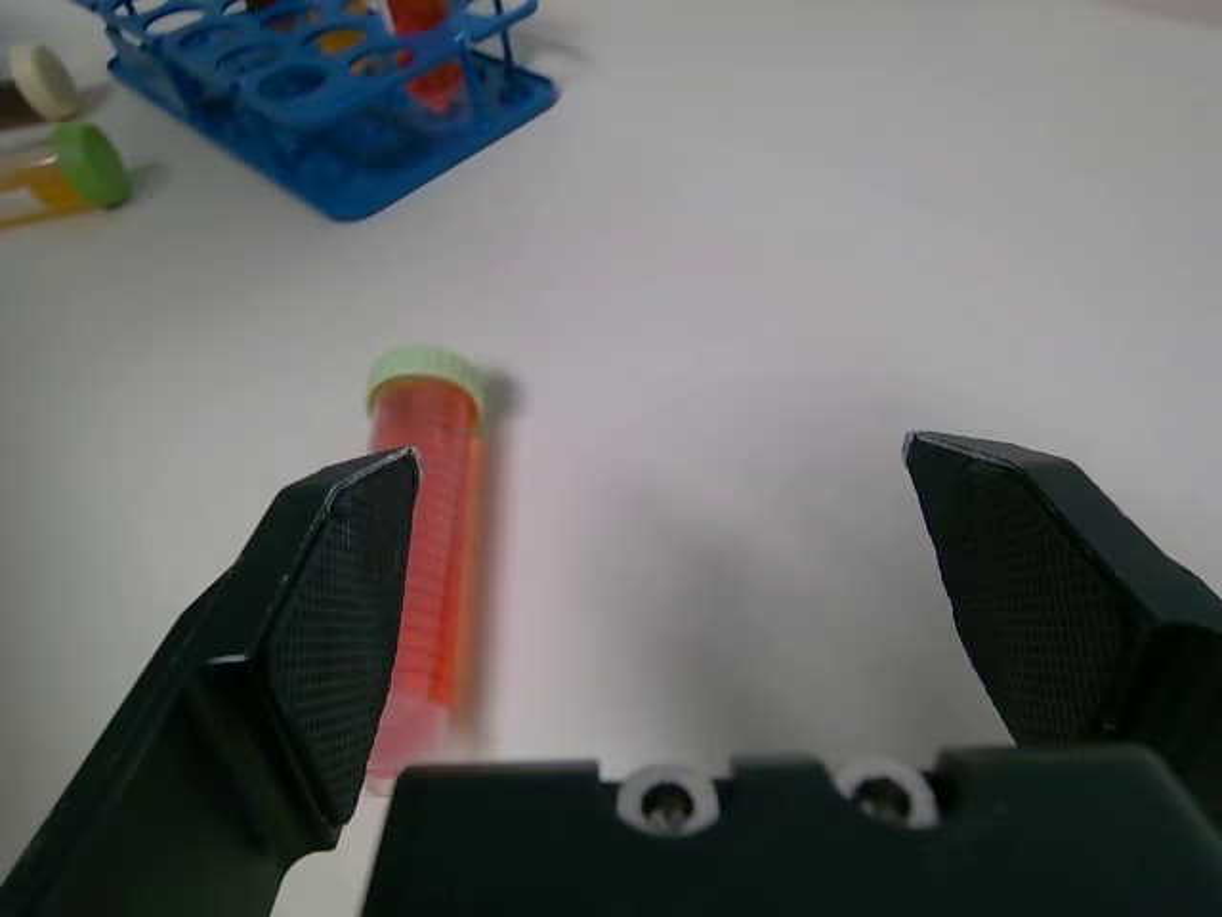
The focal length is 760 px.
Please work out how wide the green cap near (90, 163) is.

0.022 m

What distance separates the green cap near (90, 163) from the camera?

0.318 m

